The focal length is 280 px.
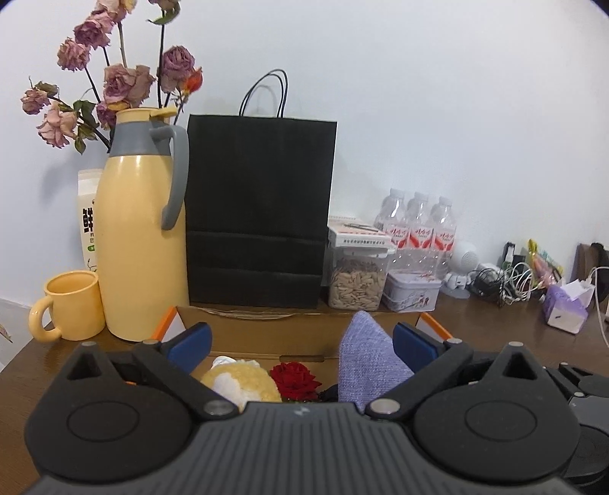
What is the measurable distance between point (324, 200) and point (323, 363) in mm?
255

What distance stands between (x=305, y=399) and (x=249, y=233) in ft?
0.968

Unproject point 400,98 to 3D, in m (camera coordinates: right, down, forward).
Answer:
(0.218, -0.345, 0.535)

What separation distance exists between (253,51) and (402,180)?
43.0 cm

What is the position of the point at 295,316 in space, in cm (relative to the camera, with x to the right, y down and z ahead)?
(-0.8, 7.6, 34.0)

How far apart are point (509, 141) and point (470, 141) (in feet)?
0.514

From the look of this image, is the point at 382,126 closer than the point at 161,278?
No

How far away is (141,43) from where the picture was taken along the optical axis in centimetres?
42.8

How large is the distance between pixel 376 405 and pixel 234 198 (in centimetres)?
43.9

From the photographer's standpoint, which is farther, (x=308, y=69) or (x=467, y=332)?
(x=308, y=69)

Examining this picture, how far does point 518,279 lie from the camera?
1.948ft

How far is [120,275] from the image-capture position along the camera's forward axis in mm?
312

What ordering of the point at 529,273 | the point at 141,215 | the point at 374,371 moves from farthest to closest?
the point at 529,273, the point at 141,215, the point at 374,371

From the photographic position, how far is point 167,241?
334 mm

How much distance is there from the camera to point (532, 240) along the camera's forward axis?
65.2cm

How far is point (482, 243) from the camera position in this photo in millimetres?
659

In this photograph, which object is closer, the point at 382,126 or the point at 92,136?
the point at 92,136

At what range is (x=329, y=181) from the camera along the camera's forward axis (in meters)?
0.451

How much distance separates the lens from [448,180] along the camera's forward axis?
59.9cm

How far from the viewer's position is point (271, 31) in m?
0.465

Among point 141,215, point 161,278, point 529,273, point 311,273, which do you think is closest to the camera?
point 141,215

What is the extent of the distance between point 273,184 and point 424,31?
55.2 centimetres

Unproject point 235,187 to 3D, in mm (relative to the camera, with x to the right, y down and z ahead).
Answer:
(-112, -110, 454)
